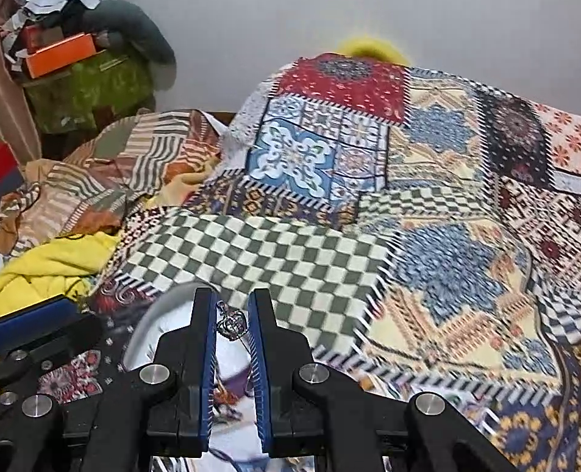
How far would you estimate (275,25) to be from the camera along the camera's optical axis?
51.30 inches

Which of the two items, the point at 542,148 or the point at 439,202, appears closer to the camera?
the point at 439,202

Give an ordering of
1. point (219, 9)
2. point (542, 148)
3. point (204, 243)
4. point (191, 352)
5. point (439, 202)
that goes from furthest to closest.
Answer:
1. point (219, 9)
2. point (542, 148)
3. point (439, 202)
4. point (204, 243)
5. point (191, 352)

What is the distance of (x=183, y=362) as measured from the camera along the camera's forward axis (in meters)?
0.08

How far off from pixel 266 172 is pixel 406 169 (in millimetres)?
211

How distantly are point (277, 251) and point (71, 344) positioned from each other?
22.6 centimetres

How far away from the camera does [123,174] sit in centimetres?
89.1

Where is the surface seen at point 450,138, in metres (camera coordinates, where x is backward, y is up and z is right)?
(-0.589, 0.158, 0.279)

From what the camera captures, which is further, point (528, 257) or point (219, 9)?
point (219, 9)

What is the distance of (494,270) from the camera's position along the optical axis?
34.5 centimetres

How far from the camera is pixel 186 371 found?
0.08m

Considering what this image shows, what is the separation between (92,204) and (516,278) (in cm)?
78.6

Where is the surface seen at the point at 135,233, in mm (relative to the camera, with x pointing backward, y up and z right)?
(-438, 2, -190)

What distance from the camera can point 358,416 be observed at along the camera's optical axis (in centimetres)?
6.9

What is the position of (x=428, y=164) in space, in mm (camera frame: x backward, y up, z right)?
(-536, 103, 212)

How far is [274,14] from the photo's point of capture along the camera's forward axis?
1273mm

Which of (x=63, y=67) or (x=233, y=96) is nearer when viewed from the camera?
(x=63, y=67)

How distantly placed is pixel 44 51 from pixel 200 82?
0.71 metres

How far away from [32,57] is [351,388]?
5.058 feet

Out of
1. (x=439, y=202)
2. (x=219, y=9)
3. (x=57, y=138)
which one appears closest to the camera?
(x=439, y=202)

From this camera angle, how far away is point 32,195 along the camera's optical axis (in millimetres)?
752

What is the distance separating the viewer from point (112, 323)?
0.30m

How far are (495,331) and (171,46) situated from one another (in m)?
1.66
